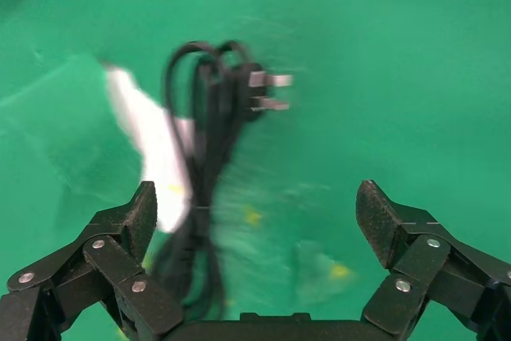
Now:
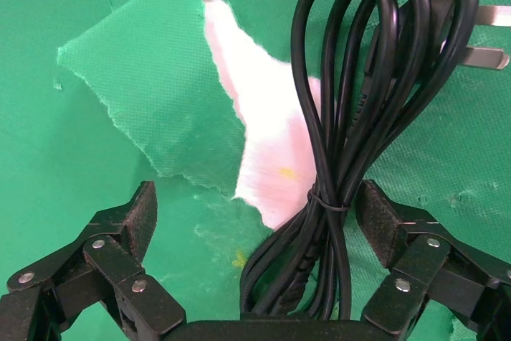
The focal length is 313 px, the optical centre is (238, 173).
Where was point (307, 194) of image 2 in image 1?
[189, 210]
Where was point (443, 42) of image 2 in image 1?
[248, 104]
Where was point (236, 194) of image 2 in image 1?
hidden
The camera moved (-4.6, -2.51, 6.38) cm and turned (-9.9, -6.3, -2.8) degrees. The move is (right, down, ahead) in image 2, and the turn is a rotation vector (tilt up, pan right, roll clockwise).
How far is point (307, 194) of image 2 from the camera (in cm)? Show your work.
In image 1: (189, 210)
Lens distortion: small
Corrected for the turn = (189, 210) rotated by (9.9, 6.3, 2.8) degrees = (224, 154)
Shift in x = 224 − 307 = -83 px
Pixels from centre = 224 − 238 = -14 px
Depth = (focal length × move right − pixels from centre × move ahead) / shift = (313 × (-4.6) − (-14) × 6.38) / (-83) = (-1439.8 − (-89.32)) / (-83) = -1350.48 / (-83) = 16.3 cm
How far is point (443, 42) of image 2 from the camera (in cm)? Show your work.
In image 1: (248, 104)
Lens distortion: small
Corrected for the turn = (248, 104) rotated by (9.9, 6.3, 2.8) degrees = (289, 45)
Shift in x = 289 − 443 = -154 px
Pixels from centre = 289 − 238 = 51 px
Depth = (focal length × move right − pixels from centre × move ahead) / shift = (313 × (-4.6) − 51 × 6.38) / (-154) = (-1439.8 − 325.38) / (-154) = -1765.18 / (-154) = 11.5 cm
